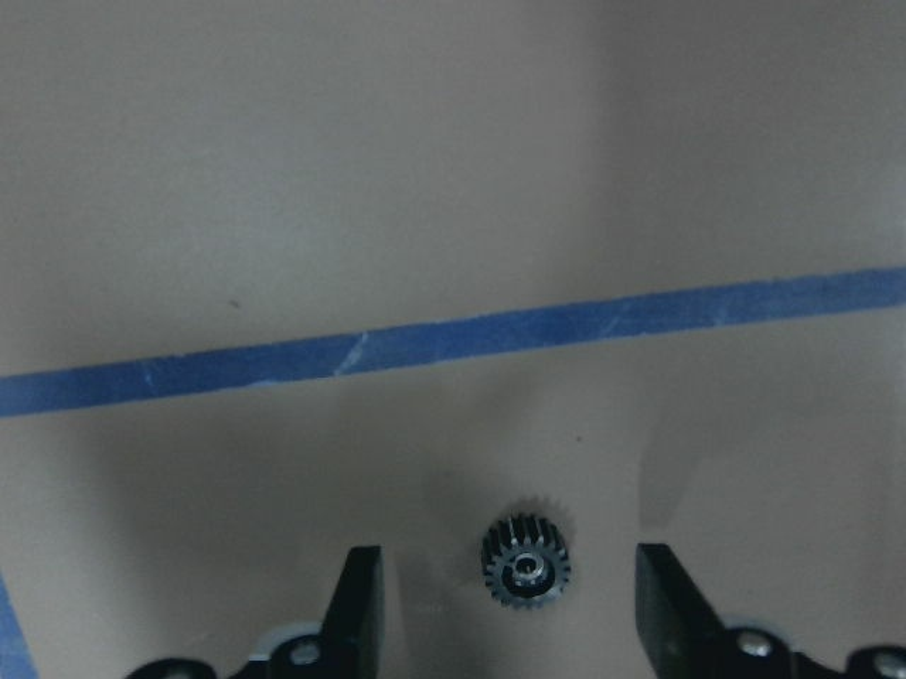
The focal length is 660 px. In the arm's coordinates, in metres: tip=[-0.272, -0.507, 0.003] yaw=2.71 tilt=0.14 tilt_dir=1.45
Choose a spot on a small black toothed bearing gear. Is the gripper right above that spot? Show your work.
Small black toothed bearing gear: at (527, 569)
Where the gripper would land: (506, 570)
Offset right in the picture ≈ 0.005 m
Offset up in the picture ≈ -0.002 m
Picture right, in the arm's axes = (cos(yaw), sin(yaw)) = (cos(2.71), sin(2.71)) = (-0.908, 0.418)
Picture up, in the arm's axes = (-sin(yaw), cos(yaw)) = (-0.418, -0.908)
Move = offset right × picture right + offset up × picture up = 0.005 × (-0.908, 0.418) + (-0.002) × (-0.418, -0.908) = (-0.004, 0.004) m
Target = tip + move = (-0.272, -0.507) + (-0.004, 0.004) = (-0.276, -0.503) m
Length of the move = √((-0.004)² + 0.004²) = 0.006 m
Lined up (within 0.02 m)? 0.006 < 0.02, so yes
